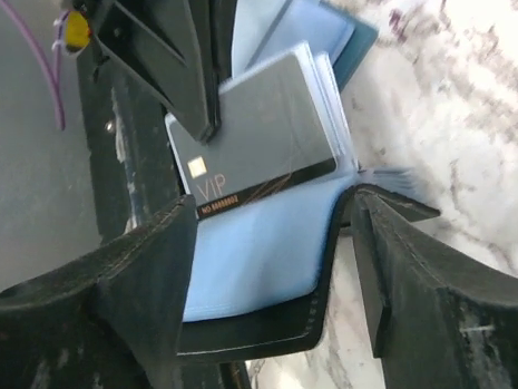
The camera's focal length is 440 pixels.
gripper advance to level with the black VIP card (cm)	4.7
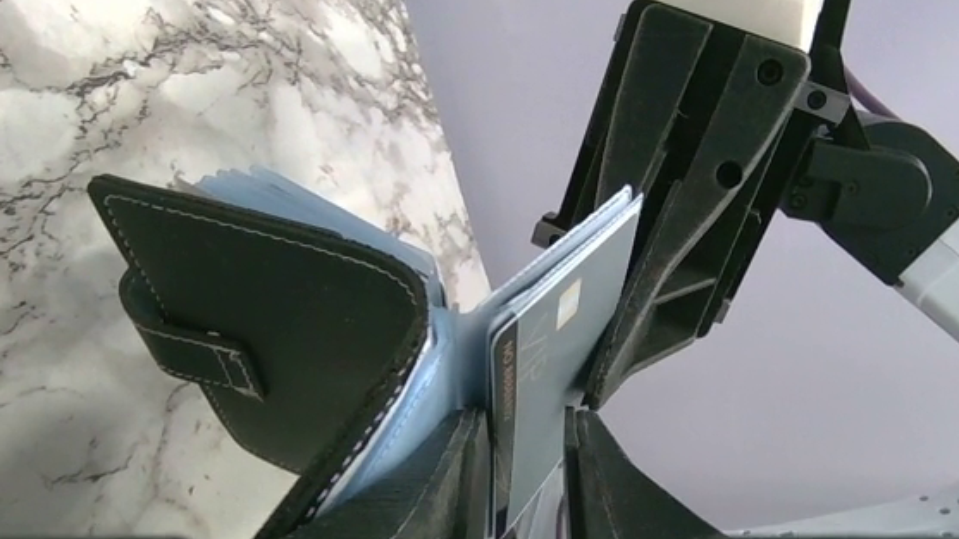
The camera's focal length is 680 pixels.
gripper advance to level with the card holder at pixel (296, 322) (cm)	1.7
